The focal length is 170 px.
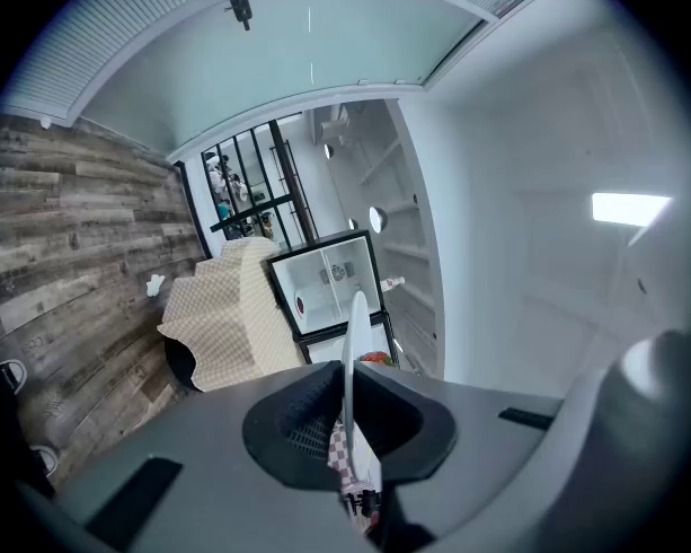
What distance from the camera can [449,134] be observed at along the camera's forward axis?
4.429 ft

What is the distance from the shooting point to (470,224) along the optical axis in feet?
5.35

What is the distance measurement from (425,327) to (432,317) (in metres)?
0.48

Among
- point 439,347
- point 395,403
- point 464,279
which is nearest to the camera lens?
point 395,403

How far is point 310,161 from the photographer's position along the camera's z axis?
14.297 feet

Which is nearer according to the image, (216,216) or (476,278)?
(216,216)

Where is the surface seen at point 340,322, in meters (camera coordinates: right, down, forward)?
(-0.022, 0.225, 0.820)

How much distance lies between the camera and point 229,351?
0.44 m

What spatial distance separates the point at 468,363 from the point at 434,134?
319.9cm

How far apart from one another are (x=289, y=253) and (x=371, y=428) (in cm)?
69.0

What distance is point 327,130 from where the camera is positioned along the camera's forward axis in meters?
3.52

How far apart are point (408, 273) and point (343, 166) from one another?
3.46m

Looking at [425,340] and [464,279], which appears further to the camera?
[425,340]

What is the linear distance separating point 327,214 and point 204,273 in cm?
472.8

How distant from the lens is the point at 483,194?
1569 millimetres

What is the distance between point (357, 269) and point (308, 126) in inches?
200.96

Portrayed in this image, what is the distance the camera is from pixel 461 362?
7.232 feet

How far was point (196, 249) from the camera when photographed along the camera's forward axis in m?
1.16

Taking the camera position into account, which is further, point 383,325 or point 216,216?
point 216,216

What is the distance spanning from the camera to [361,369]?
93 mm

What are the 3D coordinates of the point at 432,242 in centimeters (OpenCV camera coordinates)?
(92.0, -36.5, 168.1)

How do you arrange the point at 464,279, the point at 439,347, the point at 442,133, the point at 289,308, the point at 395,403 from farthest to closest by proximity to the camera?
1. the point at 439,347
2. the point at 464,279
3. the point at 442,133
4. the point at 289,308
5. the point at 395,403

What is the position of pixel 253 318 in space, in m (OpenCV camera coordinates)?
(-0.305, 0.140, 0.512)
